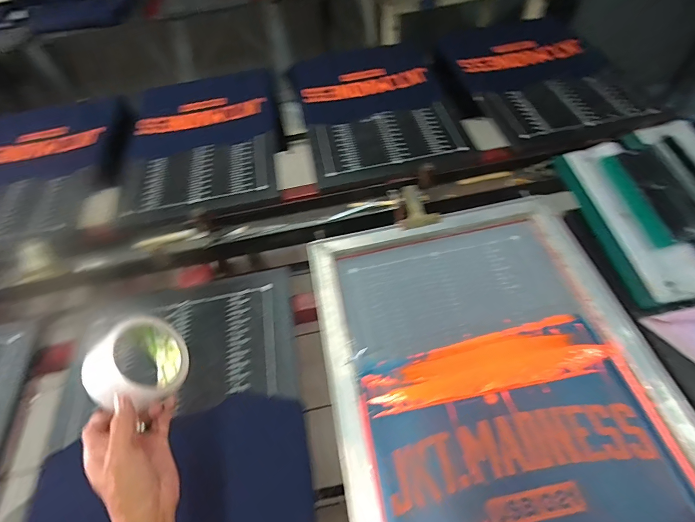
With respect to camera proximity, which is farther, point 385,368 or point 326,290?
point 326,290

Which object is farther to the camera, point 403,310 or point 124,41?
point 124,41

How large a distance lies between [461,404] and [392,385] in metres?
0.103

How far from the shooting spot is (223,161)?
887 millimetres

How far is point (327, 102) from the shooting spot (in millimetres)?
1035

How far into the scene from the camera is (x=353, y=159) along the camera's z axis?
33.81 inches

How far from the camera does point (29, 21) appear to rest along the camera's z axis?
1.481 m

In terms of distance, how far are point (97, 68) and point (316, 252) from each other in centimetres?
209.9

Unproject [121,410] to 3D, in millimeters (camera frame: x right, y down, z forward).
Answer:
(-228, 151, 367)

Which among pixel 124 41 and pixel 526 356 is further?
pixel 124 41

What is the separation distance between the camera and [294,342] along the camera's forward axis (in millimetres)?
628

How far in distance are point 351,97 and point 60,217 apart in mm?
784

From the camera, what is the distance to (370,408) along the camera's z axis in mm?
543

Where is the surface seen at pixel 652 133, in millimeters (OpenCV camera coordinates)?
(571, -239, 679)

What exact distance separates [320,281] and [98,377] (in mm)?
357

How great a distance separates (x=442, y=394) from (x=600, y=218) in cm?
43.9

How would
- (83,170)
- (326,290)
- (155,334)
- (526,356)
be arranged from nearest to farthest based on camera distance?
(155,334) < (526,356) < (326,290) < (83,170)

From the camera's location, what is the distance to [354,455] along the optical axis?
1.612ft

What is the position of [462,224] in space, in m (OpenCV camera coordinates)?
(0.223, -0.071, 0.706)

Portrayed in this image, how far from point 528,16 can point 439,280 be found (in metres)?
1.693

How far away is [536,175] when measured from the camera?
75.6 cm

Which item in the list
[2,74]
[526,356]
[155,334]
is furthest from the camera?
[2,74]

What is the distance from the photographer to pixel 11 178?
3.104ft
